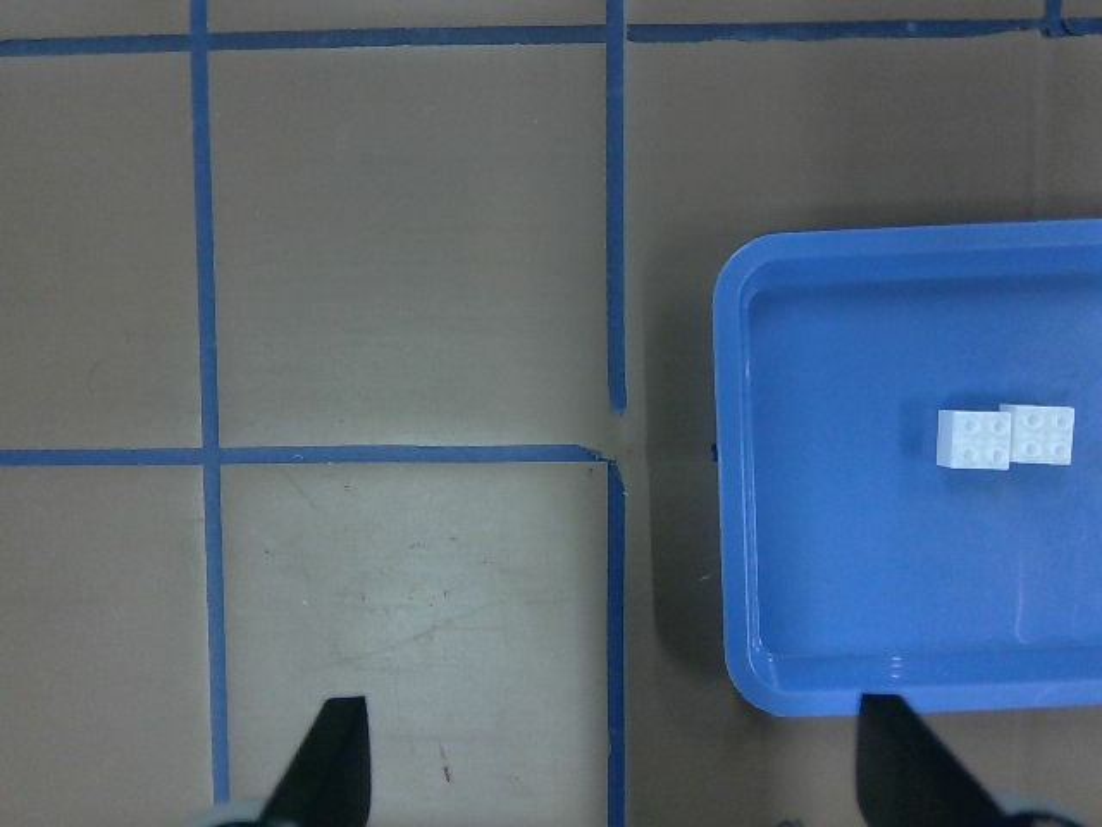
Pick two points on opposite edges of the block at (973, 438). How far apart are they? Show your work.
Real span ≈ 3.0 cm
Opposite edges: (972, 467), (975, 412)
Apparent span = √((975 − 972)² + (467 − 412)²) = 55 px
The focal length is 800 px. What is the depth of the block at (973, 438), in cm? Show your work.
Depth = focal length × real span ÷ apparent span = 800 × 3.0 ÷ 55 = 43.6 cm
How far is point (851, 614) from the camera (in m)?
0.470
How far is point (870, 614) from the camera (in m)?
0.470
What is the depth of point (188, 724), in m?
0.488
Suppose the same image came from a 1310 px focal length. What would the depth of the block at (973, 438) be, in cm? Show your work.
Depth = focal length × real span ÷ apparent span = 1310 × 3.0 ÷ 55 = 71.5 cm
